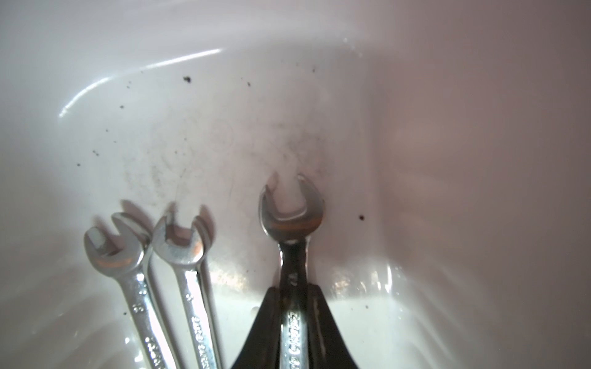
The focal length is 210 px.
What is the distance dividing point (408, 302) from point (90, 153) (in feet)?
0.51

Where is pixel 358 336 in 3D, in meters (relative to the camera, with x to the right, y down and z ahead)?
(0.034, 0.073, 0.106)

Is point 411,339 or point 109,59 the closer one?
point 109,59

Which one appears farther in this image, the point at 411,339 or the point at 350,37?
the point at 411,339

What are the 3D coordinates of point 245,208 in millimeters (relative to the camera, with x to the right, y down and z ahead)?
(-21, 11, 93)

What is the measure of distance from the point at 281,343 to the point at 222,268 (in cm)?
4.0

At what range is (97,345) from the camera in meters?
0.10

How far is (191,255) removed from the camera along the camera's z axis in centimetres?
9.5

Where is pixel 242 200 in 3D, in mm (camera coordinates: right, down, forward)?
(-22, 7, 92)

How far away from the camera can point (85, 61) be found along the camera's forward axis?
7.7cm

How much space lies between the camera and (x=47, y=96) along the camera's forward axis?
0.264 feet

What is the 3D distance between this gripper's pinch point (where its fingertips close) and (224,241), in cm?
4.1

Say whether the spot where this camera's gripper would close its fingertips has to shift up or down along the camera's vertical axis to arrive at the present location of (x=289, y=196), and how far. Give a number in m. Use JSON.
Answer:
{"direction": "up", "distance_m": 0.045}

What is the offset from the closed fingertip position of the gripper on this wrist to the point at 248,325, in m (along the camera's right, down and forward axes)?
(-0.023, 0.017, 0.010)

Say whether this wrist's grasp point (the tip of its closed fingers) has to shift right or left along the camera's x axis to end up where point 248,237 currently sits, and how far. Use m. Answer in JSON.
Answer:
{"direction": "left", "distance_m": 0.021}

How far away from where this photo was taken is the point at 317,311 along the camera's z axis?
7.6 centimetres

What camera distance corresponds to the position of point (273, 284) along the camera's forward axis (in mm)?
100

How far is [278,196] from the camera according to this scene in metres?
0.09

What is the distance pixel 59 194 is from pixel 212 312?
3.21 inches

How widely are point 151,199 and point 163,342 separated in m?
0.07

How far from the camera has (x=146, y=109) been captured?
8.2 cm

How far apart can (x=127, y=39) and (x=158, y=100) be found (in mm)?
21

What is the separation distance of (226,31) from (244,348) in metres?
0.10

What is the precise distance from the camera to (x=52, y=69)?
7.8 centimetres
